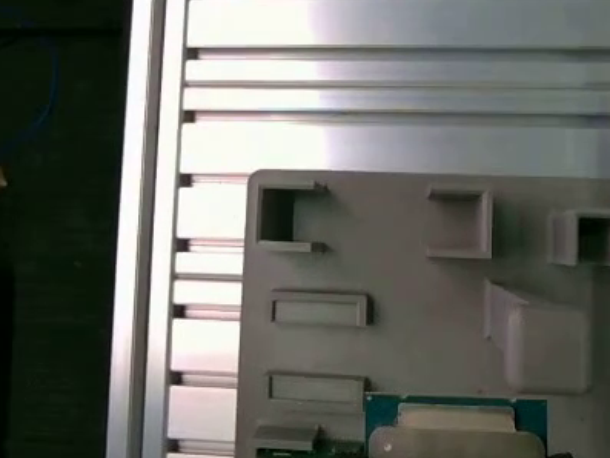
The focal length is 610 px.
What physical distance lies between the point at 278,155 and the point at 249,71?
56mm

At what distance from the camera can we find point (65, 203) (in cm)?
126.5

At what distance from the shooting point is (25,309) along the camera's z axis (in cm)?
127.6

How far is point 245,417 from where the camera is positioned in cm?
36.7

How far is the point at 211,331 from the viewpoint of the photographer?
37.8cm

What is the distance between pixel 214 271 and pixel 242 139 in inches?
3.23

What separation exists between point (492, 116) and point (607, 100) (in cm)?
6.8

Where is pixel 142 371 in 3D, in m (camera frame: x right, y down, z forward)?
(-0.099, 0.086, 0.390)

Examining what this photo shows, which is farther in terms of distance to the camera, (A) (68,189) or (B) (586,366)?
(A) (68,189)

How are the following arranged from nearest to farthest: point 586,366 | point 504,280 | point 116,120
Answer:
point 586,366
point 504,280
point 116,120

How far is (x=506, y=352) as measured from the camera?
8.38 inches

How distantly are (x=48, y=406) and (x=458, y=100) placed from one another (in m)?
1.16

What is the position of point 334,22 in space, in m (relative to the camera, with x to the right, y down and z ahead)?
(0.018, -0.127, 0.365)

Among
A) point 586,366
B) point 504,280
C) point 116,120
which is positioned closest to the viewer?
point 586,366

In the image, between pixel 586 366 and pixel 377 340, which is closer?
pixel 586 366

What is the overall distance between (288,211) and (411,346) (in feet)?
0.34

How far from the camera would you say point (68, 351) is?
4.124ft

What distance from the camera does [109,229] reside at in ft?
4.09

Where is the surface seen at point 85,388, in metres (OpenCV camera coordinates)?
(-0.423, 0.306, 1.248)

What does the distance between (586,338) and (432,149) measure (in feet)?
0.57

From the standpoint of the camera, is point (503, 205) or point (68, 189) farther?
point (68, 189)

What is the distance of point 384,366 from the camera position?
35.1 cm

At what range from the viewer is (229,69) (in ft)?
1.24
